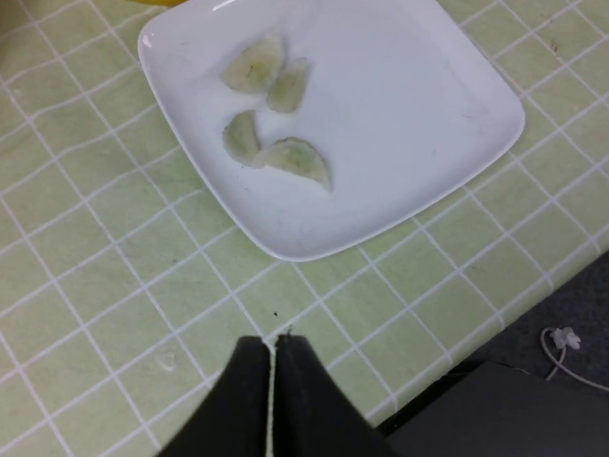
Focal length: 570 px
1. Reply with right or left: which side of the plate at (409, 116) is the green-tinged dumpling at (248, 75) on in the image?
Left
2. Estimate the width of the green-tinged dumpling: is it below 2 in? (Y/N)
Y
